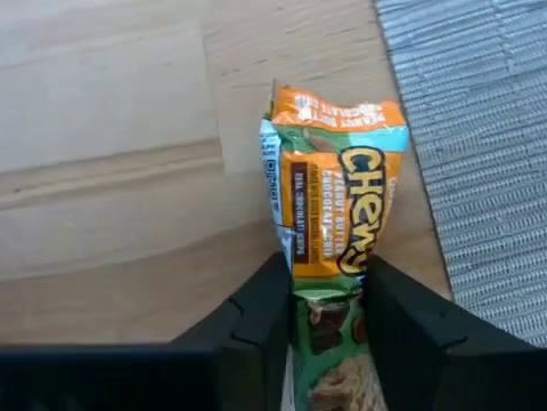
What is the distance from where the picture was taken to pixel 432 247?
4.88 inches

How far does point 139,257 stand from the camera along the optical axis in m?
0.133

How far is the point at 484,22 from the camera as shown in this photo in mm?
115

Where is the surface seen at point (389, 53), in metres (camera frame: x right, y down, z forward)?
(0.038, -0.050, 0.118)

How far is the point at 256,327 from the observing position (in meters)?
0.065

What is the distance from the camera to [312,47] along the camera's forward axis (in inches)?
4.75

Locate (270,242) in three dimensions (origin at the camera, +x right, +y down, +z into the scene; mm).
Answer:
(-1, 13, 129)

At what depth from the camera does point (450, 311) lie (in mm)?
68

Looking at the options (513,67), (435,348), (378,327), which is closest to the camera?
(435,348)

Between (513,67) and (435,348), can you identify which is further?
(513,67)

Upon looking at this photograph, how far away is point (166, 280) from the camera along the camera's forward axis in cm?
13.3

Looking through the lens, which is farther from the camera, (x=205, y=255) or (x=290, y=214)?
(x=205, y=255)

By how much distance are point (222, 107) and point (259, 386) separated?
0.297 feet

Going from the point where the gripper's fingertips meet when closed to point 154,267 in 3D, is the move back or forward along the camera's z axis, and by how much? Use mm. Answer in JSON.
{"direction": "forward", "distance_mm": 24}

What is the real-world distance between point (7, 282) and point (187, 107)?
0.091 metres

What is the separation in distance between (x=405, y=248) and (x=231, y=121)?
7.3 cm

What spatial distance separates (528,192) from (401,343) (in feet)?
0.275

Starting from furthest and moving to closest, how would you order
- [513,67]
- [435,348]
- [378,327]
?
[513,67]
[378,327]
[435,348]

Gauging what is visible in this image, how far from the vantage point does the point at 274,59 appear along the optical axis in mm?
122

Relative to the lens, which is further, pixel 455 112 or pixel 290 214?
pixel 455 112

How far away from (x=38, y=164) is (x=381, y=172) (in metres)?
0.116

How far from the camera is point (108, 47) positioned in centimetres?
12.6

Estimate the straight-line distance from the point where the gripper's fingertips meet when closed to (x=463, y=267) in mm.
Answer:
51

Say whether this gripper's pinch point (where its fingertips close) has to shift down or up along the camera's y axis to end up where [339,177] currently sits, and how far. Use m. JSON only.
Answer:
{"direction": "up", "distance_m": 0.026}

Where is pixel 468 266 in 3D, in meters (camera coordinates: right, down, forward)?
(0.068, 0.021, 0.123)

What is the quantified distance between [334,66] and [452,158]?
50 mm

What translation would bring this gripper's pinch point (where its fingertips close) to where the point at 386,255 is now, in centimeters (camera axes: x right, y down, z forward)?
(2.2, -0.3, 1.7)
